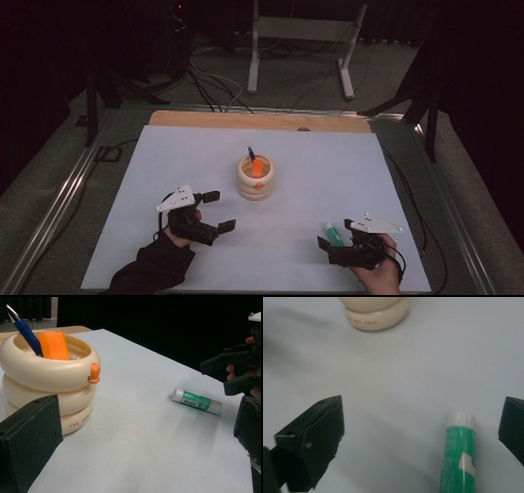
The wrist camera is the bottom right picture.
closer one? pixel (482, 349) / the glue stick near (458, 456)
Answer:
The glue stick near (458, 456).
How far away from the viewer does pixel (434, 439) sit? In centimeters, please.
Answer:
16.5 cm.
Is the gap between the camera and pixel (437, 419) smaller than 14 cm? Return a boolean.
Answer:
False
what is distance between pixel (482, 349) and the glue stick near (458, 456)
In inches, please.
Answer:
5.9 in.
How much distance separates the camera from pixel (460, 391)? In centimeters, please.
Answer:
18.9 cm.
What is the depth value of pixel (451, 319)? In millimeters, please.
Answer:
263 mm.
